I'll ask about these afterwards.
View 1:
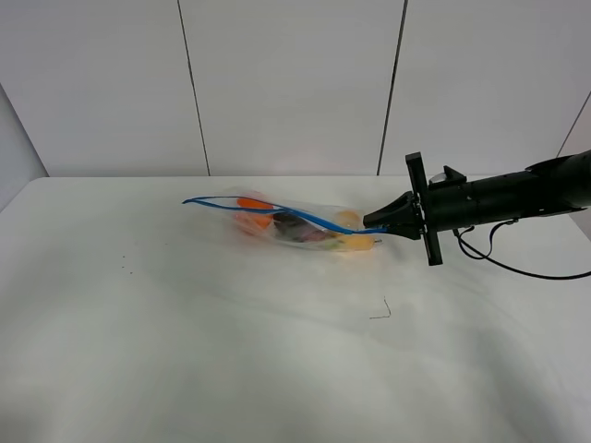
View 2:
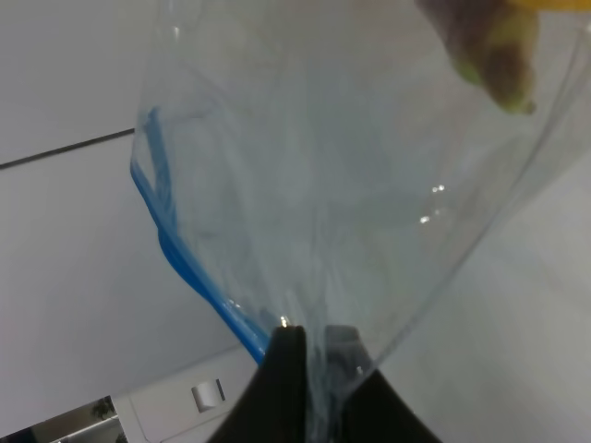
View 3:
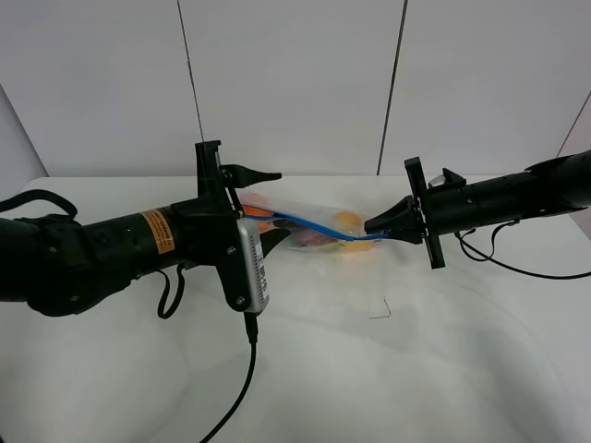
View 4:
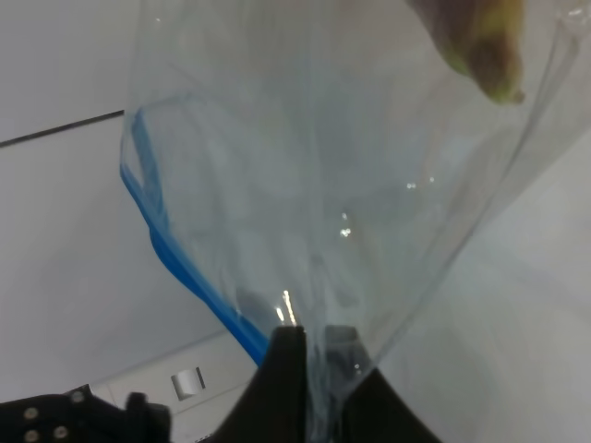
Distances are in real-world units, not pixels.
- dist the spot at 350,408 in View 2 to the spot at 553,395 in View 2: 11 inches
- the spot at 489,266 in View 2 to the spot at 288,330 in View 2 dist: 10 inches
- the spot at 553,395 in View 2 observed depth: 13 inches
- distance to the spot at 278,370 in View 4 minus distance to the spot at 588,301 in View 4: -7 inches
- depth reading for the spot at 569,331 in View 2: 12 inches
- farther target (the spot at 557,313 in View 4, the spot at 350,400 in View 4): the spot at 557,313 in View 4
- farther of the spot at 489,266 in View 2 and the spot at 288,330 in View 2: the spot at 489,266 in View 2
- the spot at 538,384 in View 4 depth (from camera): 13 inches
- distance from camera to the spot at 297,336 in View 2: 4 inches
